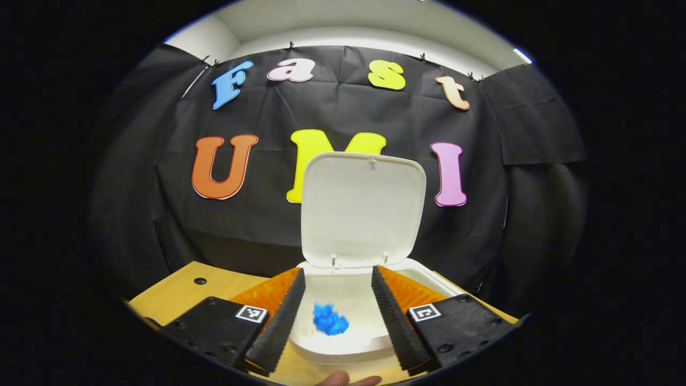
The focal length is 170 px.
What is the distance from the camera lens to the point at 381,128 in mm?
570

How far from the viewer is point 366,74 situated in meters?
0.566

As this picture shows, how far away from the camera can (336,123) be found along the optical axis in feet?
1.836

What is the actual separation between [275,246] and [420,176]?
1.641 ft

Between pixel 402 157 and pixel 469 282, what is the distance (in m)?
0.750

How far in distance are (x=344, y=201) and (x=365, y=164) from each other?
6.3 centimetres

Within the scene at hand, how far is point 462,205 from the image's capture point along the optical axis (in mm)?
571

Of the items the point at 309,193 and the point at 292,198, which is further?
the point at 292,198

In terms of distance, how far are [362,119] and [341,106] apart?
101mm

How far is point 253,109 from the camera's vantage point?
533mm

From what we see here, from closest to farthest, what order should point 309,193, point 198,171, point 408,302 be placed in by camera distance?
point 408,302, point 309,193, point 198,171

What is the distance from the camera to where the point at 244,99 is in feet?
1.723

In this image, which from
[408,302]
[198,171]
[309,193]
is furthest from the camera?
[198,171]

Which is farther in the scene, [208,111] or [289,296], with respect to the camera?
[208,111]

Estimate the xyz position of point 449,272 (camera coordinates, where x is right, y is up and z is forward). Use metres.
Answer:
(0.487, -0.390, 0.583)

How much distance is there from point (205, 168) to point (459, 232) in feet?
3.482

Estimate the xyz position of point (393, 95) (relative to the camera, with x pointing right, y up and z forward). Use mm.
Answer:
(221, 479, 579)

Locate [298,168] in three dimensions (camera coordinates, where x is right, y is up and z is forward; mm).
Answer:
(-139, 105, 547)

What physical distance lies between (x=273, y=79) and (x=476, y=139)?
95.0 centimetres

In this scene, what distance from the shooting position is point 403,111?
1.905 feet

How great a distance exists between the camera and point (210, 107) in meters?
0.500

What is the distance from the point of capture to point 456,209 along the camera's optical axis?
1.885 feet

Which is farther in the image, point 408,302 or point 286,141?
point 286,141
